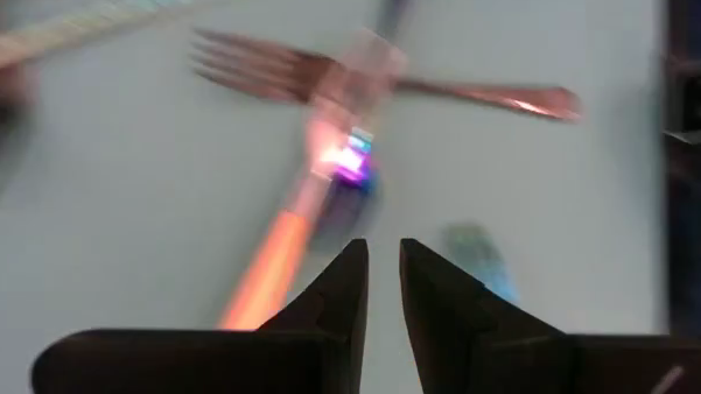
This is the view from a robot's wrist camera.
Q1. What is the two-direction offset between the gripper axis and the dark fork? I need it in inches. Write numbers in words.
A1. Two inches to the left and two inches up

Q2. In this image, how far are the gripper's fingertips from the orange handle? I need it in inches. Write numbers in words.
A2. Three inches

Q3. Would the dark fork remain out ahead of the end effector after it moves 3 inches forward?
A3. Yes

